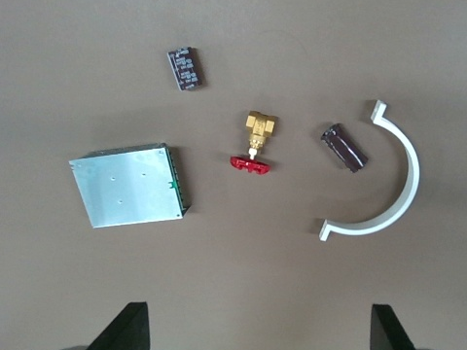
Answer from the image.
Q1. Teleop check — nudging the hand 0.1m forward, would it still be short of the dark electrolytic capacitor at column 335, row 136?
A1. yes

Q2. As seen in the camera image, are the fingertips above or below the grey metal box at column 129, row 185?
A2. below

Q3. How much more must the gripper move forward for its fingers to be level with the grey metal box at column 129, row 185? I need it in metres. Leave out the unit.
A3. 0.327

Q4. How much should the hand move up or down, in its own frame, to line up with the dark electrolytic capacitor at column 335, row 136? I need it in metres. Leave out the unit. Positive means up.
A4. 0.092

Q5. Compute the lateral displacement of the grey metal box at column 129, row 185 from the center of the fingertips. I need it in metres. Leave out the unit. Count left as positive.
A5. 0.189

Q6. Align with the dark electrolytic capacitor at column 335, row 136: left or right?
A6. right

